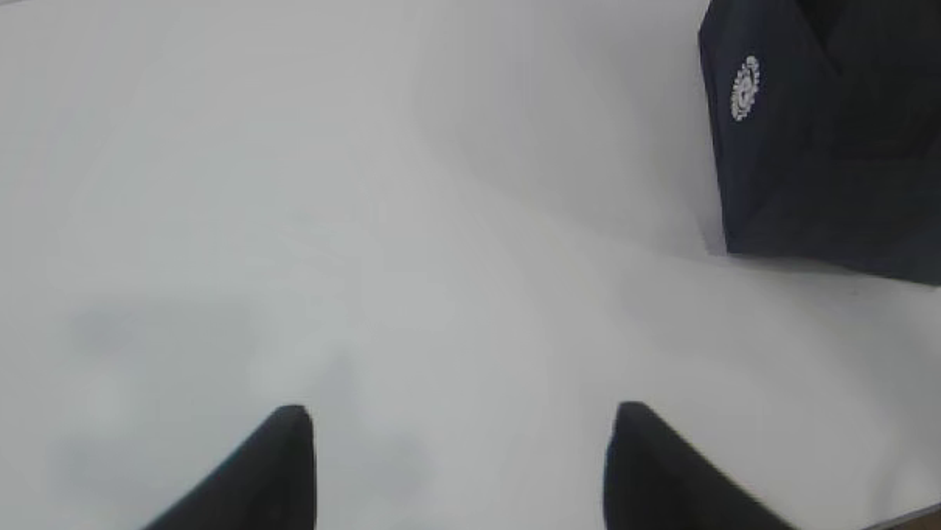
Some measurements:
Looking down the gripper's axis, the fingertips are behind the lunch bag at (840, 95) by 24 cm.
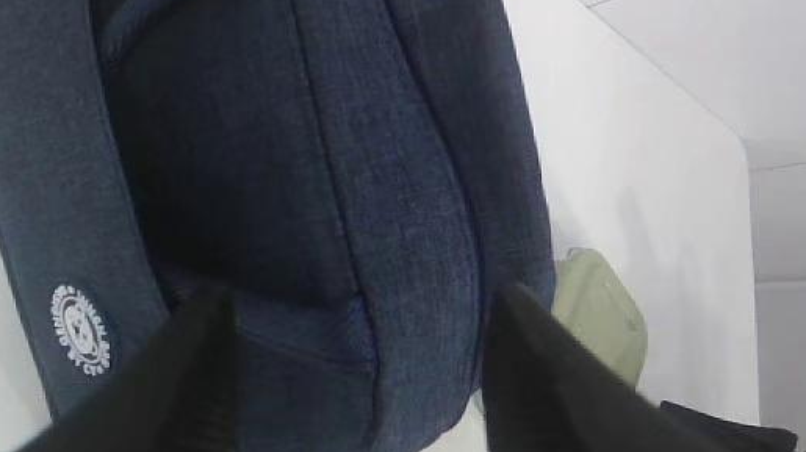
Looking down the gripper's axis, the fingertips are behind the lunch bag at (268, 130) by 9 cm.
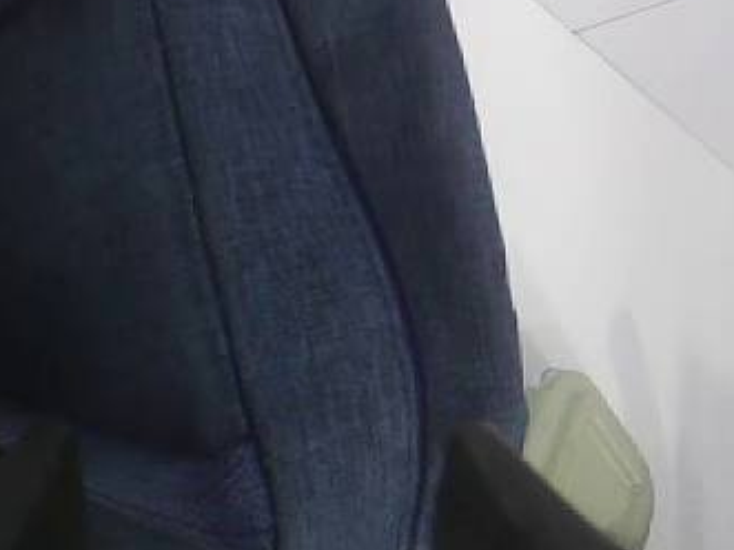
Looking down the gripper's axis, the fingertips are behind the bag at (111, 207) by 9 cm.
